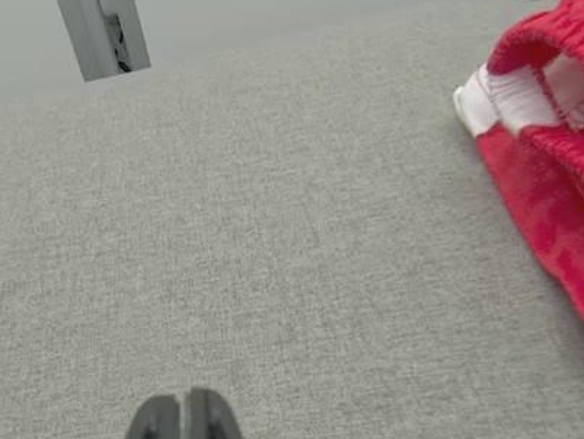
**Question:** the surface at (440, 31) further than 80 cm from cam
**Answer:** No

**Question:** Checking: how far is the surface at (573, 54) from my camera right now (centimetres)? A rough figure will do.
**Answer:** Roughly 20 cm.

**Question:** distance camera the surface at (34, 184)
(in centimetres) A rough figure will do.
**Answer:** About 29 cm from the camera.

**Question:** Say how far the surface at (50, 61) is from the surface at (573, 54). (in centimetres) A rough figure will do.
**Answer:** That's roughly 57 cm.

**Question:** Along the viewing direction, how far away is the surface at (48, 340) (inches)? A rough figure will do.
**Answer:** Estimated at 8 in.

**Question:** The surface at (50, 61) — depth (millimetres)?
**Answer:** About 680 mm from the camera.

